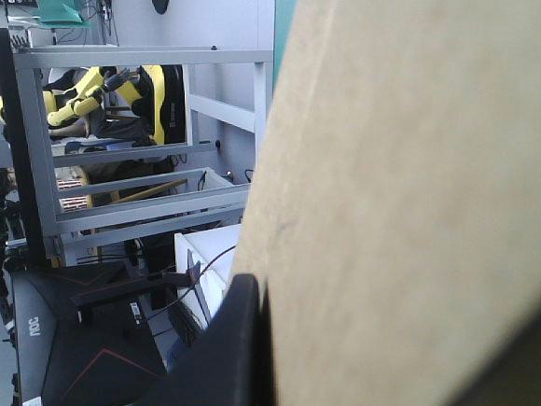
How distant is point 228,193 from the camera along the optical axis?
6.344 ft

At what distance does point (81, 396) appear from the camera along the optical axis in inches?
45.98

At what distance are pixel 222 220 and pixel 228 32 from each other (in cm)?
96.2

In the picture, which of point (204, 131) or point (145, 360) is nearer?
point (145, 360)

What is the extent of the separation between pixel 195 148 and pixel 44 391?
1.84 m

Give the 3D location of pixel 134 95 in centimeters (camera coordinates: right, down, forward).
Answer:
(-98.3, -77.9, 331.4)

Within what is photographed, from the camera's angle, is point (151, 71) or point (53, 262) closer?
point (53, 262)

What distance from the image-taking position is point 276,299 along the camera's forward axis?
9.6 cm

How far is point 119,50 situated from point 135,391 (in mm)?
1099

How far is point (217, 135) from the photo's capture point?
107.26 inches

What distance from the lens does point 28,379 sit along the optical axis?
1198 mm

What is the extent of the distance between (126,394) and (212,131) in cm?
185.9

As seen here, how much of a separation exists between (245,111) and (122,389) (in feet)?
4.13

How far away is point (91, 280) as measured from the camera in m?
1.54

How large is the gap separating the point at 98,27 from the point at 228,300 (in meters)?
4.77

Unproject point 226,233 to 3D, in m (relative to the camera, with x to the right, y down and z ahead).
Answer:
(-0.164, 0.114, 1.707)

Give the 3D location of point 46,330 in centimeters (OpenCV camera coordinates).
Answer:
(-64.2, 36.5, 133.9)

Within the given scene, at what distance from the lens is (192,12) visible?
8.697 ft

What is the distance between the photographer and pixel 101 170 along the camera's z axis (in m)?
2.91

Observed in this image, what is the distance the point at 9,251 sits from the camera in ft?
5.72

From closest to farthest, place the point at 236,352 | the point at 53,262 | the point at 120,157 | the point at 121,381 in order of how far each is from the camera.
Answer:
the point at 236,352 → the point at 121,381 → the point at 53,262 → the point at 120,157

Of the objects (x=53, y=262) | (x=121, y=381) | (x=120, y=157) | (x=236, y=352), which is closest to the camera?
(x=236, y=352)
